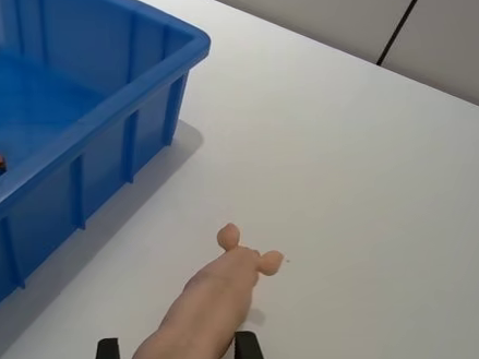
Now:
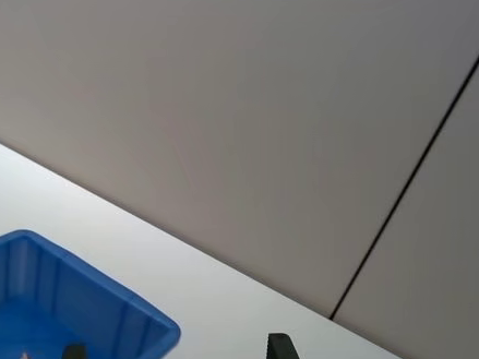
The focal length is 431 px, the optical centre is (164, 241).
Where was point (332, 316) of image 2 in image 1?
[379, 61]
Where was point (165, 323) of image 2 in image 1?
[187, 30]
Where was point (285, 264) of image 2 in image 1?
[324, 0]
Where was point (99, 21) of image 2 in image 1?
out of view
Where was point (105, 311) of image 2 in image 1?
[108, 38]
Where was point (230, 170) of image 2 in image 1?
out of view
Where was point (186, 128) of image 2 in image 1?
out of view
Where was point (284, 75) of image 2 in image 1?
out of view
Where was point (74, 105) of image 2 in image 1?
out of view
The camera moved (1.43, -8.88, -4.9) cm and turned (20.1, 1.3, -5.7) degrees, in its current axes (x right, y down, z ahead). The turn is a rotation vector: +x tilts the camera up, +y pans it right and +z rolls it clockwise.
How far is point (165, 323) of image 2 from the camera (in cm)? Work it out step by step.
Match in image 1: (187, 30)
Lens distortion: small
Corrected for the turn = (187, 30) rotated by (-20.1, -1.3, 5.7) degrees = (187, 198)
Disparity in y = 198 - 323 = -125 px
Pixels from centre = 198 - 241 = -43 px
Depth = (focal length * move down - pixels from centre * move ahead) / disparity = (431 * (-8.88) - (-43) * (-4.9)) / (-125) = (-3827.28 - 210.7) / (-125) = -4037.98 / (-125) = 32.3 cm
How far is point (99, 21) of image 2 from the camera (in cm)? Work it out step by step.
Match in image 1: out of view, so can't triangulate
Estimated depth ≈ 54.2 cm
